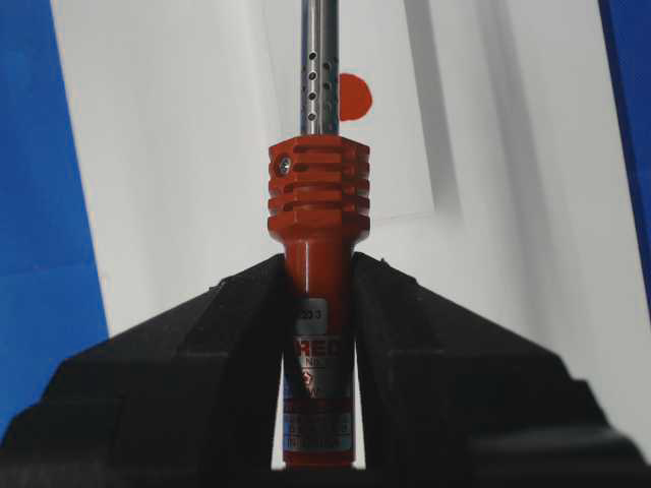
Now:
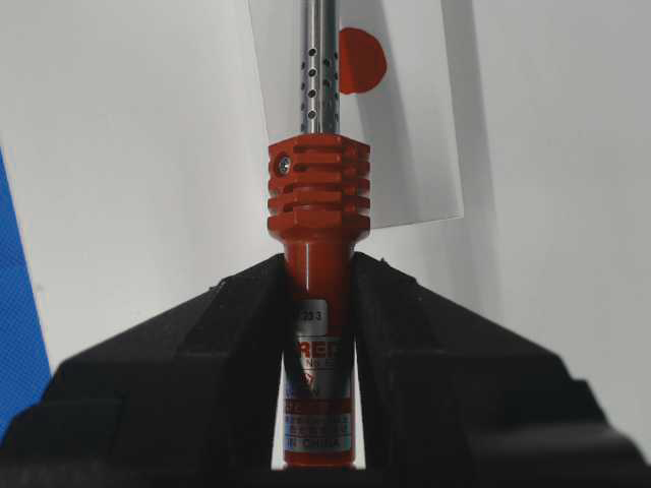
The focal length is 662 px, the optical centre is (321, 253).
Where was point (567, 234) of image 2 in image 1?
[517, 230]
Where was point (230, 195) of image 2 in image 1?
[254, 202]
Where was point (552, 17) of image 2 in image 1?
[498, 66]
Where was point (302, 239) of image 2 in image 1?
moved
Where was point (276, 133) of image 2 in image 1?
hidden
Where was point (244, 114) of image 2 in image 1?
[265, 140]
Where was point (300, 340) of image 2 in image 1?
moved
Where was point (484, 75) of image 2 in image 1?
[448, 109]
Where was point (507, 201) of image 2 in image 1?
[469, 205]
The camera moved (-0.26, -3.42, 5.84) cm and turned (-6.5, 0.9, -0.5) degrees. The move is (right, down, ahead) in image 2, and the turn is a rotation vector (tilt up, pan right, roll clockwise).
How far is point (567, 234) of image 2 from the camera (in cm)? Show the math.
Same point in image 1: (517, 230)
Lens distortion: small
With the camera's turn undone = (517, 230) rotated by (6.5, -0.9, 0.5) degrees = (508, 156)
Shift in y = 156 − 234 = -78 px
Pixels from centre = 156 − 253 = -97 px
Depth = (focal length × move down − pixels from centre × move ahead) / shift = (662 × (-3.42) − (-97) × 5.84) / (-78) = (-2264.04 − (-566.48)) / (-78) = -1697.56 / (-78) = 21.8 cm
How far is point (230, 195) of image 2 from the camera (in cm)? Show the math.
Same point in image 1: (254, 202)
Lens distortion: small
With the camera's turn undone = (254, 202) rotated by (6.5, -0.9, 0.5) degrees = (243, 125)
Shift in y = 125 − 195 = -70 px
Pixels from centre = 125 − 253 = -128 px
Depth = (focal length × move down − pixels from centre × move ahead) / shift = (662 × (-3.42) − (-128) × 5.84) / (-70) = (-2264.04 − (-747.52)) / (-70) = -1516.52 / (-70) = 21.7 cm
